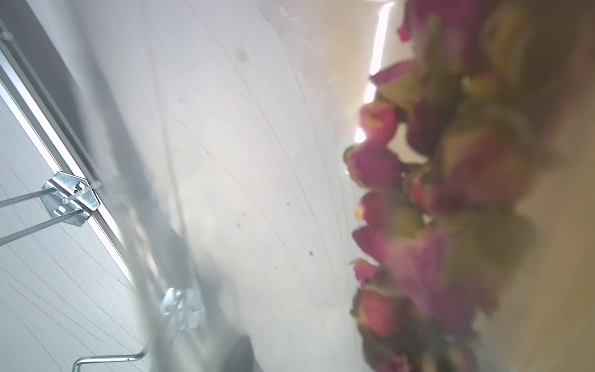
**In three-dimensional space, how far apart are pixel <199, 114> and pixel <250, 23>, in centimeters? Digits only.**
13.7

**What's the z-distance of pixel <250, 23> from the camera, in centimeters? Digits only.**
39.5

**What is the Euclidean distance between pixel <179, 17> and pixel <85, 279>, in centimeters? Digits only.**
37.9

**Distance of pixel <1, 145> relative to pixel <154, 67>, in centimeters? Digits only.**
21.9

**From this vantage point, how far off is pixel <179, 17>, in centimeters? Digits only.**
39.2

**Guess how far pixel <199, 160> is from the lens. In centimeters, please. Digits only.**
41.5

